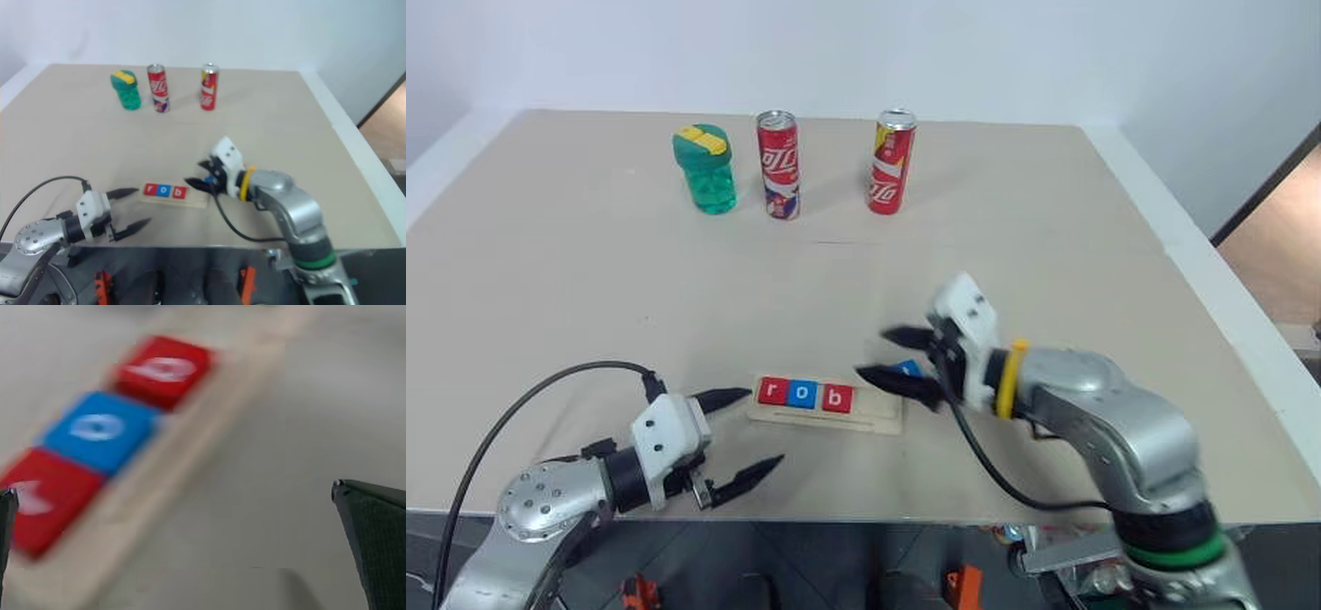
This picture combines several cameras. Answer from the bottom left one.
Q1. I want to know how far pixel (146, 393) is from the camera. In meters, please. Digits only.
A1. 0.163

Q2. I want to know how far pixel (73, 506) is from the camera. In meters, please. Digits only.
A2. 0.127

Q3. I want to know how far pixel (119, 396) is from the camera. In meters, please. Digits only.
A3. 0.170

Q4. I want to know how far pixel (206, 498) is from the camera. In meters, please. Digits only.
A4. 0.139

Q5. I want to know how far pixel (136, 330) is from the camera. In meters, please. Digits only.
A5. 0.209

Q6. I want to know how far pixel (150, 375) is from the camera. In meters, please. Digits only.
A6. 0.168

